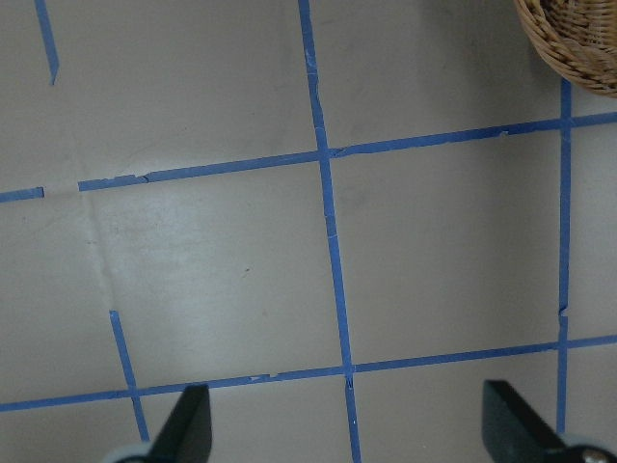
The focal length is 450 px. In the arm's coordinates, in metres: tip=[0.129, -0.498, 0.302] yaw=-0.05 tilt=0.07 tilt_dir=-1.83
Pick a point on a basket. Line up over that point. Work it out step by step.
Basket: at (573, 33)
Where the gripper would land: (327, 234)
Offset right in the image: about 0.224 m
Offset up in the image: about 0.183 m
Image right, in the arm's axes = (cos(yaw), sin(yaw)) = (cos(-0.05), sin(-0.05)) = (0.999, -0.050)
Image up, in the arm's axes = (-sin(yaw), cos(yaw)) = (0.050, 0.999)
Move = offset right * image right + offset up * image up = 0.224 * (0.999, -0.050) + 0.183 * (0.050, 0.999) = (0.233, 0.172) m
Goal = tip + move = (0.129, -0.498) + (0.233, 0.172) = (0.362, -0.326) m
Length of the move = sqrt(0.233^2 + 0.172^2) = 0.290 m
Lined up to begin with (within 0.02 m)? 0.290 >= 0.02, so no
